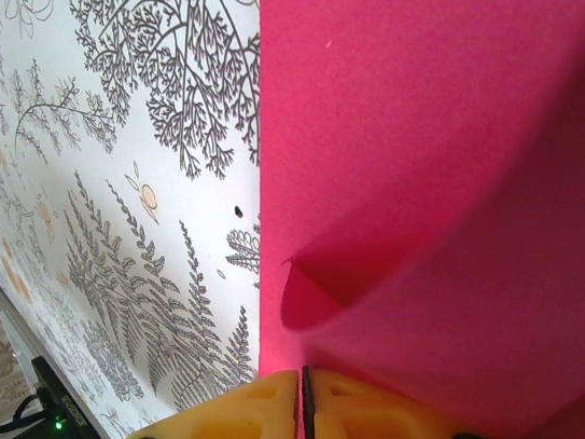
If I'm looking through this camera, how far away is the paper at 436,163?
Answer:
~5.4 cm
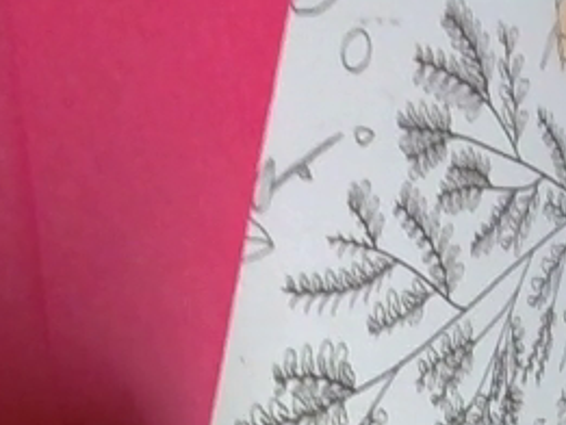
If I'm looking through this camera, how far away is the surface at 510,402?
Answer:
~17.4 cm
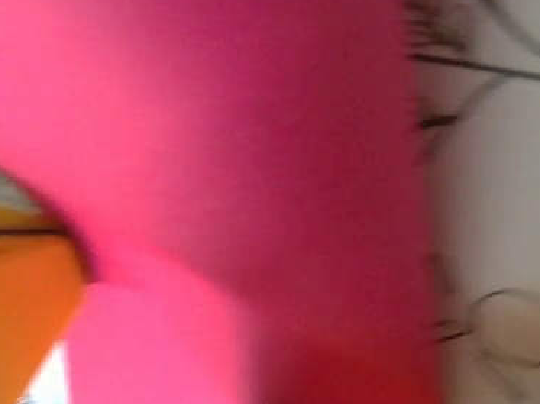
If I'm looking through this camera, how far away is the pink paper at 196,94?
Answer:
~7.3 cm
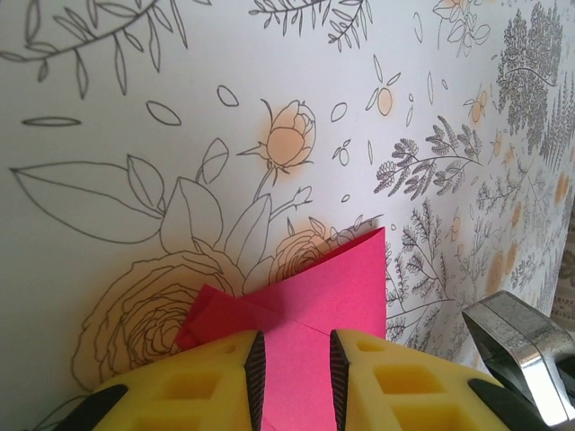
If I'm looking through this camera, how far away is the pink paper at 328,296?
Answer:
~11.3 cm
